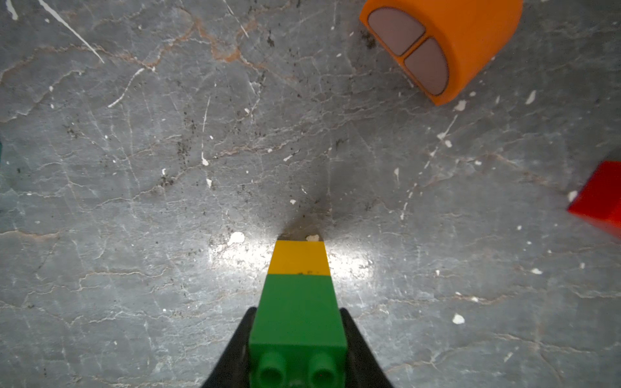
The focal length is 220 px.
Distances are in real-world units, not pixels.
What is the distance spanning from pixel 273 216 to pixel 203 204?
0.046 metres

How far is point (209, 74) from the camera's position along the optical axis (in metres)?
0.128

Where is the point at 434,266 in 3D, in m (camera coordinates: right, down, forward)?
(0.089, 0.044, 0.143)

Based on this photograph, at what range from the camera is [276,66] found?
4.92 inches

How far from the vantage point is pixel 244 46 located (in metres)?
0.124

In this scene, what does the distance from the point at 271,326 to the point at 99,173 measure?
0.492 ft

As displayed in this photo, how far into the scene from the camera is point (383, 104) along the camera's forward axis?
126 mm

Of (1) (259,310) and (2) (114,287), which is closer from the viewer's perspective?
(1) (259,310)

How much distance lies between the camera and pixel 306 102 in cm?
12.8

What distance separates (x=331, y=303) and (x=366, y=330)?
0.090m

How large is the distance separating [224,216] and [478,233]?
0.536ft

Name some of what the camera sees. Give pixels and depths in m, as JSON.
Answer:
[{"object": "green-yellow stem", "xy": [299, 269], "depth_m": 0.111}]

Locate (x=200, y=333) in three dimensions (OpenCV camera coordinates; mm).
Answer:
(-74, 97, 163)

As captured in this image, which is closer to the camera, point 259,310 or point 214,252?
point 259,310

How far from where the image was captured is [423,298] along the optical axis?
14.8cm

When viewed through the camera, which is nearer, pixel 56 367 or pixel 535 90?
pixel 535 90

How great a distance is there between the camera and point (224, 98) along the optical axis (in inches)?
5.12

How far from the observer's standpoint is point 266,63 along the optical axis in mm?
125
